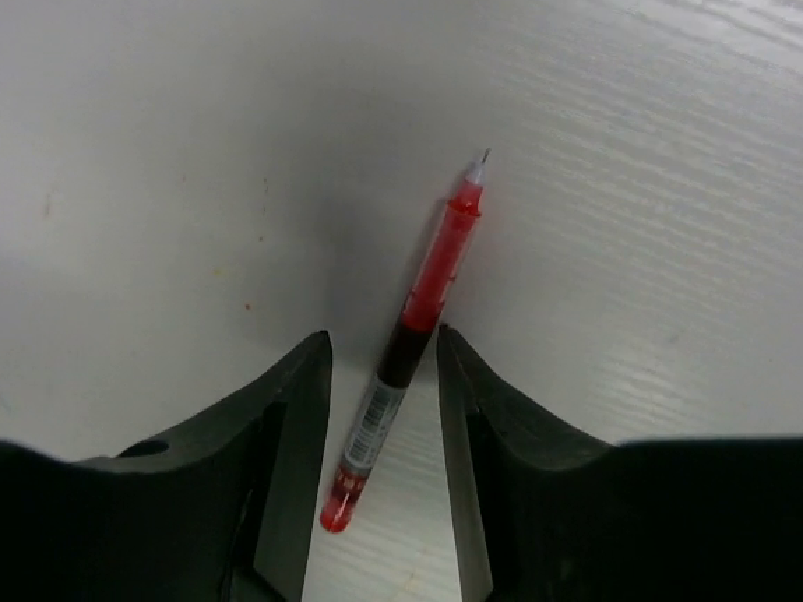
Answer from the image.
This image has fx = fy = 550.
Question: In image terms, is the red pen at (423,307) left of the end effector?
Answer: nope

